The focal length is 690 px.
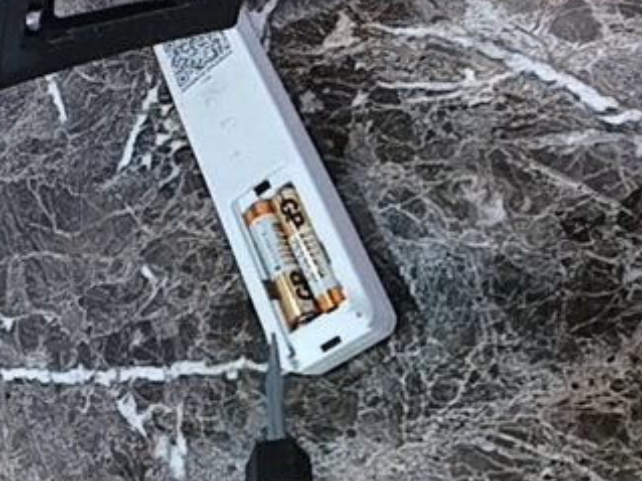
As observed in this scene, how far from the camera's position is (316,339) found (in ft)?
0.664

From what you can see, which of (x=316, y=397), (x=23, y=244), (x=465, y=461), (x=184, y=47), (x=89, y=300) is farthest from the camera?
(x=23, y=244)

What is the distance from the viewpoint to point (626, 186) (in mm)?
187

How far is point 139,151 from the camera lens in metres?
0.284

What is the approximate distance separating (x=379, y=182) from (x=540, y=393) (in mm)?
85

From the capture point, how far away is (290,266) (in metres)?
0.212

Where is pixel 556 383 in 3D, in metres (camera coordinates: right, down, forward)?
(0.067, 0.039, 0.184)

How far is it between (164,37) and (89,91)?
5.03 inches

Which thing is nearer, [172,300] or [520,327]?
[520,327]

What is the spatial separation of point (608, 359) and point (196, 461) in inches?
5.75

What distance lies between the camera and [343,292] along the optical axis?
20.2 cm

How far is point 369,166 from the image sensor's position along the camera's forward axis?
230 mm

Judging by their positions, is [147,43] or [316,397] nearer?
[147,43]

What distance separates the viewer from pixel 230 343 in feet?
0.790

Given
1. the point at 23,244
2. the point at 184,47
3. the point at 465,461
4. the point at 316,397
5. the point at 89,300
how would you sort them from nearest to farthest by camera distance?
the point at 465,461
the point at 316,397
the point at 184,47
the point at 89,300
the point at 23,244

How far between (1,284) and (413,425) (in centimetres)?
22.2

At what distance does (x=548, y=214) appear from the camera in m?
0.197

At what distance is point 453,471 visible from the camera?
192 millimetres

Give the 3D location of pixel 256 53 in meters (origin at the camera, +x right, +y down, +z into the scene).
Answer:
(-0.023, -0.068, 0.245)

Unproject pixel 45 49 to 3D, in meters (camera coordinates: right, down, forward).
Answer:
(-0.076, -0.055, 0.178)

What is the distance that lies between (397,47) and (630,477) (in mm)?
158

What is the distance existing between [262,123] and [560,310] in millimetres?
112

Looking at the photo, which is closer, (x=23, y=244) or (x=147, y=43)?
(x=147, y=43)
